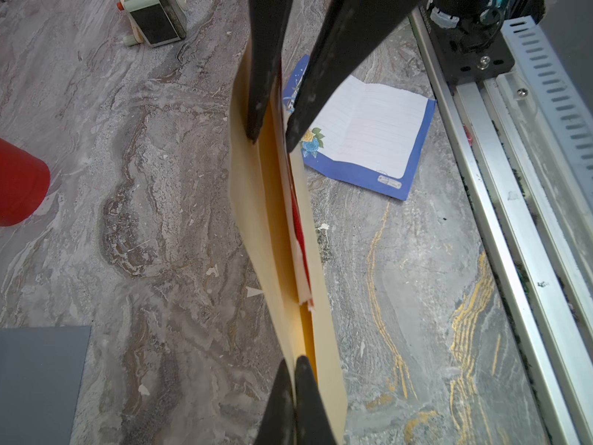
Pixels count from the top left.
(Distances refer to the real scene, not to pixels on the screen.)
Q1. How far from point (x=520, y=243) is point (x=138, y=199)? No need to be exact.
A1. The distance is about 16in.

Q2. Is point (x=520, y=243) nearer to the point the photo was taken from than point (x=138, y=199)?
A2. Yep

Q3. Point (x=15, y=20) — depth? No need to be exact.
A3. Looks like 17in.

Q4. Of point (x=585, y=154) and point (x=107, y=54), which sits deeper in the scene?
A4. Point (x=107, y=54) is further away.

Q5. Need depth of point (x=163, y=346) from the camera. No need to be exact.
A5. 9in.

